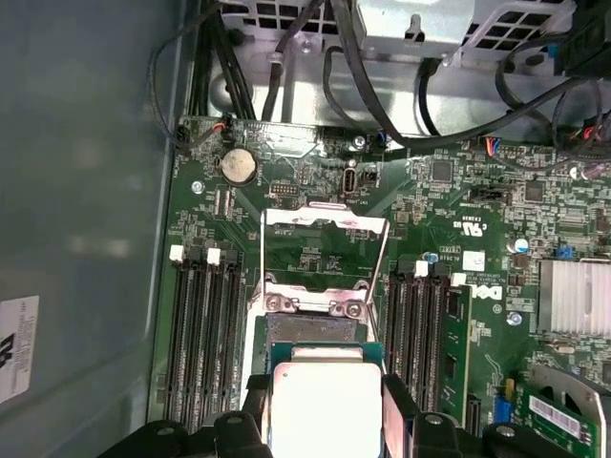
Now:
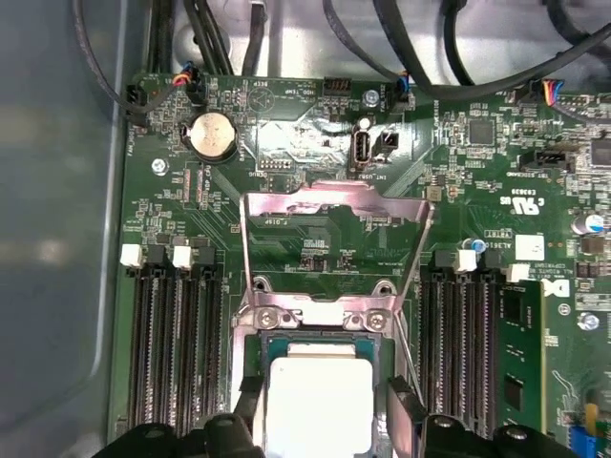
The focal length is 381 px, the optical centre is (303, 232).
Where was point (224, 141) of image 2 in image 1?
[247, 171]
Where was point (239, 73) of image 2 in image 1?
[259, 116]
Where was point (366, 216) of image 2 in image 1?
[350, 231]
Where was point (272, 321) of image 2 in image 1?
[276, 306]
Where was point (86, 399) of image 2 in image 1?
[139, 356]
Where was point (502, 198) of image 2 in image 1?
[455, 223]
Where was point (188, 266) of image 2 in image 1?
[217, 263]
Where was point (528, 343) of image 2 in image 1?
[460, 331]
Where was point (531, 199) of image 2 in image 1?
[477, 224]
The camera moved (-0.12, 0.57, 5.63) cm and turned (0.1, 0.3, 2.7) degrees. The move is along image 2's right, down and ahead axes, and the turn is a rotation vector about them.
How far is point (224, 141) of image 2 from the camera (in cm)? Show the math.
Same point in image 1: (247, 171)
Lens distortion: small
Without the rotation = (247, 171) rotated by (-0.1, -0.3, -2.7) degrees = (242, 174)
Shift in y = 174 - 141 = 33 px
Pixels from centre = 174 - 232 = -58 px
Depth = (focal length * move down - pixels from centre * move ahead) / shift = (381 * 0.57 - (-58) * 5.63) / 33 = (217.17 - (-326.54)) / 33 = 543.71 / 33 = 16.5 cm
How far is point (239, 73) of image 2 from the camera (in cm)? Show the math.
Same point in image 1: (259, 116)
Lens distortion: small
Without the rotation = (259, 116) rotated by (-0.1, -0.3, -2.7) degrees = (252, 119)
Shift in y = 119 - 73 = 46 px
Pixels from centre = 119 - 232 = -113 px
Depth = (focal length * move down - pixels from centre * move ahead) / shift = (381 * 0.57 - (-113) * 5.63) / 46 = (217.17 - (-636.19)) / 46 = 853.36 / 46 = 18.6 cm
